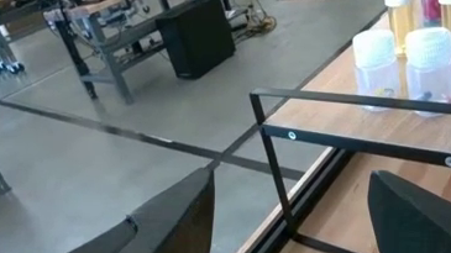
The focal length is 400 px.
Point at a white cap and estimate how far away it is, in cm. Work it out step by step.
Position in the image: (429, 41)
Opposite edges: (429, 29), (429, 67)
Apparent size = 67 − 29 = 38 px
True size ≈ 2.8 cm
Distance from the camera = focal length × true size / apparent size = 400 × 2.8 / 38 = 29.5 cm
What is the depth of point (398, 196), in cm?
8.8
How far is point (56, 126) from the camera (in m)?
3.132
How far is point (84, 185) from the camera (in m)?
2.258
